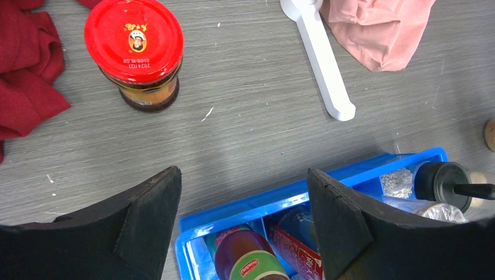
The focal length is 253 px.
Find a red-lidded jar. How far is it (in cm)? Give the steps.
Position in the image: (133, 53)
Endpoints: (91, 55), (182, 55)
Size in the image = 182 - 91 = 91 px
Physical size ≈ 6.1 cm
Distance = focal length * physical size / size in the image = 253 * 6.1 / 91 = 17.0 cm
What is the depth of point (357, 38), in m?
0.37
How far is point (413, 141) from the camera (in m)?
0.42
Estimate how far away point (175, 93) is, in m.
0.29
